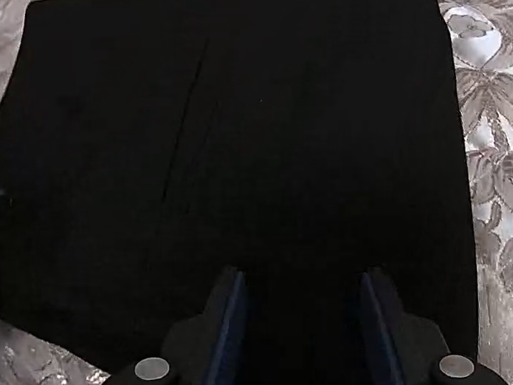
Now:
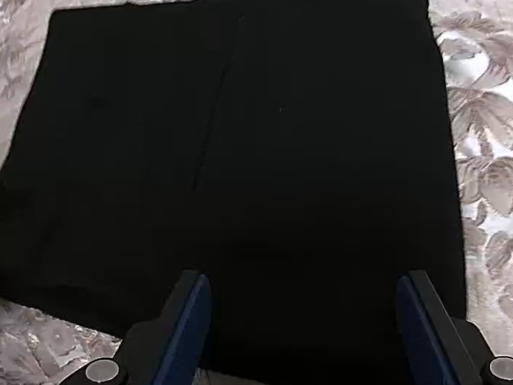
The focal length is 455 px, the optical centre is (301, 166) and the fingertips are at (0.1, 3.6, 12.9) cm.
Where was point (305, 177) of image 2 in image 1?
[292, 176]
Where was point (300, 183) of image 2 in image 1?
[286, 183]
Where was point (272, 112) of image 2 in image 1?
[256, 102]
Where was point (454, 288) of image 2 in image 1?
[462, 302]
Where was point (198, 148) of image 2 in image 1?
[174, 145]
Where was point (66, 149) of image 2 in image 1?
[39, 149]
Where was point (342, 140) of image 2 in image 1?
[335, 132]
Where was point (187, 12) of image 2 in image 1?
out of view
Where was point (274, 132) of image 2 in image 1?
[258, 124]
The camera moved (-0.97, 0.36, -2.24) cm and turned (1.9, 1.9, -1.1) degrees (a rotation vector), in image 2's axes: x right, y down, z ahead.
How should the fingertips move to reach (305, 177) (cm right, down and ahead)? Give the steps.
Match in image 1: (292, 176)
Lens distortion: small
Without the rotation = (292, 176) rotated by (-1.9, -1.9, 1.1) degrees = (277, 191)
Shift in x = 277 − 305 = -28 px
Pixels from centre = 277 − 301 = -24 px
Depth = (focal length × move right − pixels from centre × move ahead) / shift = (455 × (-0.97) − (-24) × (-2.24)) / (-28) = (-441.35 − 53.76) / (-28) = -495.11 / (-28) = 17.7 cm
Right of the camera = (x − centre x) × depth / focal length = (305 − 301) × 17.7 / 455 = 0.2 cm
Down from the camera = (y − centre y) × depth / focal length = (177 − 166) × 17.7 / 455 = 0.4 cm
From the fingertips = (right, down, depth) − fingertips = (0.2, 0.4, 17.7) − (0.1, 3.6, 12.9) = (0.1, -3.2, 4.8) cm
Between the fingers? no
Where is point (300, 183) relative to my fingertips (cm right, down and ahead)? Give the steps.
Match in image 1: (286, 183)
Lens distortion: small
Without the rotation = (286, 183) rotated by (-1.9, -1.9, 1.1) degrees = (270, 198)
Shift in x = 270 − 300 = -30 px
Pixels from centre = 270 − 301 = -31 px
Depth = (focal length × move right − pixels from centre × move ahead) / shift = (455 × (-0.97) − (-31) × (-2.24)) / (-30) = (-441.35 − 69.44) / (-30) = -510.79 / (-30) = 17.0 cm
Right of the camera = (x − centre x) × depth / focal length = (300 − 301) × 17.0 / 455 = 0.0 cm
Down from the camera = (y − centre y) × depth / focal length = (183 − 166) × 17.0 / 455 = 0.6 cm
From the fingertips = (right, down, depth) − fingertips = (0.0, 0.6, 17.0) − (0.1, 3.6, 12.9) = (-0.1, -3.0, 4.1) cm
Between the fingers? no
